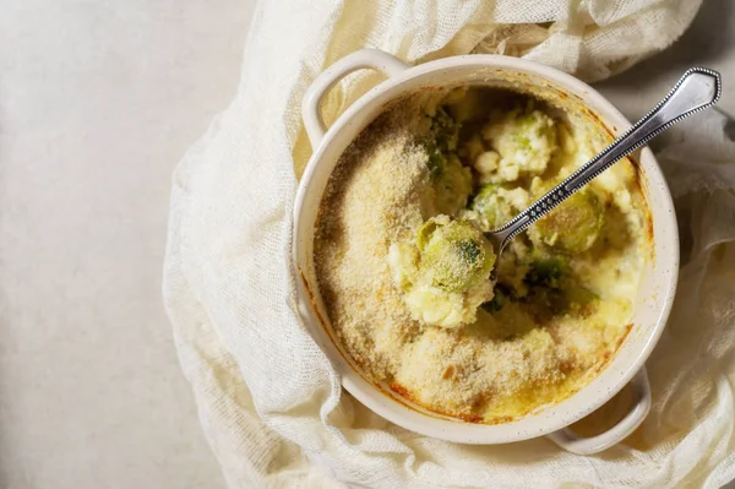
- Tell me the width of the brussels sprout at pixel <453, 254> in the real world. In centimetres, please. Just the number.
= 3.1
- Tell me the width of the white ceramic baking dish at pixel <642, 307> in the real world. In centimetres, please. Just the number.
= 16.7
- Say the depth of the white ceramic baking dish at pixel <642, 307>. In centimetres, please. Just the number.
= 55.3
